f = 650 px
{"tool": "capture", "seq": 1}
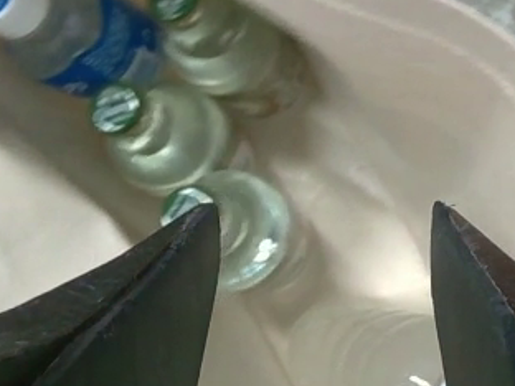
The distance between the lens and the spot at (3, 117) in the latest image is 32 centimetres.
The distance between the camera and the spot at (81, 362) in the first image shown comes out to 8 centimetres.
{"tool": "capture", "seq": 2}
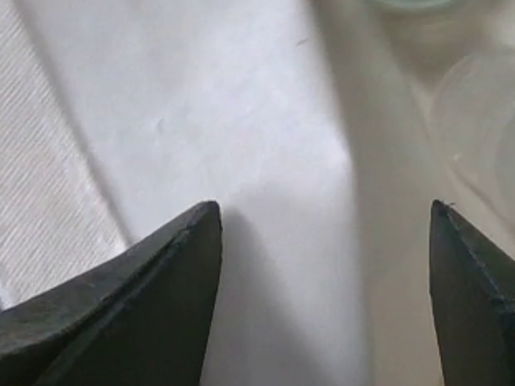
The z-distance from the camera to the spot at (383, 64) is 30 centimetres.
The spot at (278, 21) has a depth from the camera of 16 centimetres.
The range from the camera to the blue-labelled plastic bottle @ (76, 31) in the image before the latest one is 33 centimetres.
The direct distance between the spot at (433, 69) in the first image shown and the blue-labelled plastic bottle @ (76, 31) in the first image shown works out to 18 centimetres.
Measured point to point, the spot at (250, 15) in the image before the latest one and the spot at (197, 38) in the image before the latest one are 3 centimetres apart.
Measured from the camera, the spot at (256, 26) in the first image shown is 35 centimetres away.
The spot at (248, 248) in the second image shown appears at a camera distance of 15 centimetres.
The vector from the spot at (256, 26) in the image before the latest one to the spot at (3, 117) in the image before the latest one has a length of 13 centimetres.
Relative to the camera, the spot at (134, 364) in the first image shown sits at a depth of 10 centimetres.
